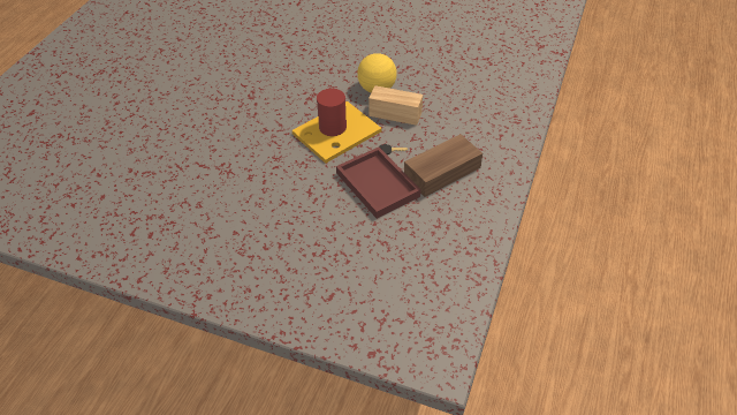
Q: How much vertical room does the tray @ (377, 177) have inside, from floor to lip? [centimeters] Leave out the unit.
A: 1.0
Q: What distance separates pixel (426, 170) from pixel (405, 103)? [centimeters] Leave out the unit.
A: 14.7
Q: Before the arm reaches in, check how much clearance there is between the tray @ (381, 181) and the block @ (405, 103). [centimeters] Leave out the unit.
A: 8.2
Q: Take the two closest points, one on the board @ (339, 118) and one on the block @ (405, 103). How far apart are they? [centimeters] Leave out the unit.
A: 0.9
